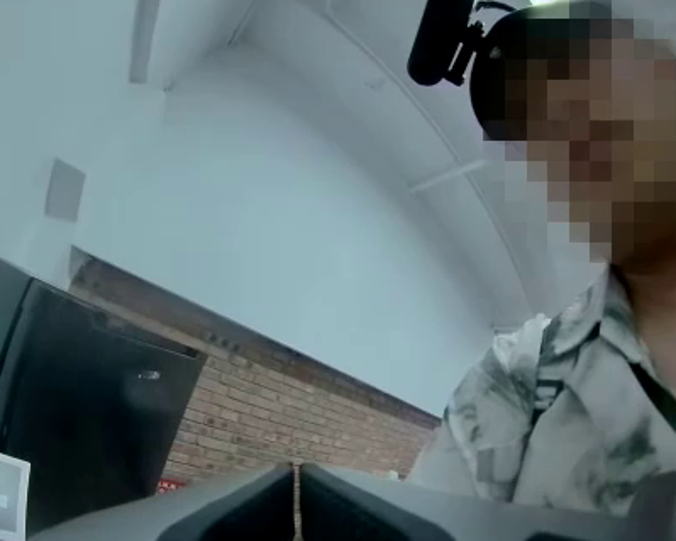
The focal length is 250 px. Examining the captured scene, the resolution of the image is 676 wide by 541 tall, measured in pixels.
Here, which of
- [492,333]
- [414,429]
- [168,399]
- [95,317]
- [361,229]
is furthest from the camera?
[492,333]

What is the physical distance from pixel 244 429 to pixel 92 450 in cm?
113.2

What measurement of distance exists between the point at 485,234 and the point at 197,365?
270.1 cm

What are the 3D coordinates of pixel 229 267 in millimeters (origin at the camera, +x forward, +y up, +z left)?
(1173, 31, 517)

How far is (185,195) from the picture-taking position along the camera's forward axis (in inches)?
43.10

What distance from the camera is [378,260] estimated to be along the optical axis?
1.87 metres

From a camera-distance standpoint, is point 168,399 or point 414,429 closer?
point 168,399

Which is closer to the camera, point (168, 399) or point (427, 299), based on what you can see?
point (168, 399)

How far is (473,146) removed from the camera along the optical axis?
1.83 metres

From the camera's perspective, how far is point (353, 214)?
70.20 inches

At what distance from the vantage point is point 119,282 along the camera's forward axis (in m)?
0.93

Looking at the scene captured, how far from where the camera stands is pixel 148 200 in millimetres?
978

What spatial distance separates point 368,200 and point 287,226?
2.429 feet

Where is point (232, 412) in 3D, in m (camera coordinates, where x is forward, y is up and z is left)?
(1.120, -0.738, 0.545)

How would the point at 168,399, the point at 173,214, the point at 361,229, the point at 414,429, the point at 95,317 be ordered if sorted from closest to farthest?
the point at 95,317 → the point at 168,399 → the point at 173,214 → the point at 361,229 → the point at 414,429

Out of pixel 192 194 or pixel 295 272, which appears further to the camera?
pixel 295 272

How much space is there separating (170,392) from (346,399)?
4.805 ft

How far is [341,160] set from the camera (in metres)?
1.80

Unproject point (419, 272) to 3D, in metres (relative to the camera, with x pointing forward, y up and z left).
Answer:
(2.195, -0.001, -0.690)

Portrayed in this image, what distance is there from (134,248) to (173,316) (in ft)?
1.20

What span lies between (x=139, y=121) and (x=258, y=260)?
3.015 ft

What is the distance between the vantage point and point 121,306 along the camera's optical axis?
906 mm

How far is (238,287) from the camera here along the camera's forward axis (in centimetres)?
118.2
